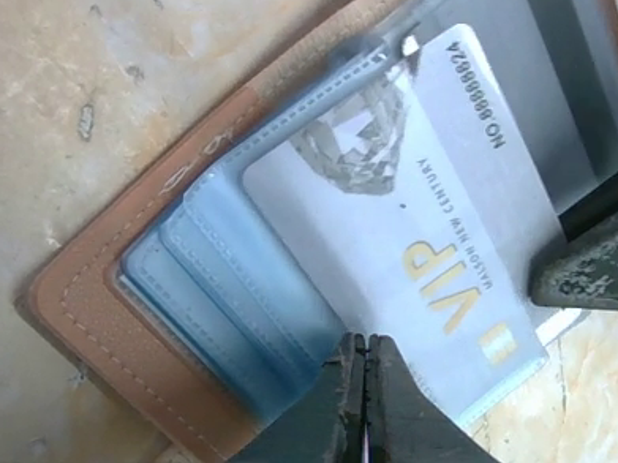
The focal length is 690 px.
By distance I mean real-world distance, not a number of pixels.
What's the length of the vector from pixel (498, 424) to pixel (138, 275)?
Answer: 12.4 cm.
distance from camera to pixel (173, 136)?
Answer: 13.2 cm.
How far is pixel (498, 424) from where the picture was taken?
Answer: 19.7 cm.
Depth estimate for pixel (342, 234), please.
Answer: 14.1 cm.
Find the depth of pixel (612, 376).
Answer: 23.5 cm.
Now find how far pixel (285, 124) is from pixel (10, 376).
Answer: 6.6 cm.
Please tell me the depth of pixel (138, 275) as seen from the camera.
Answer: 12.3 cm.
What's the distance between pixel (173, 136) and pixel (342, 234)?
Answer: 3.8 cm.
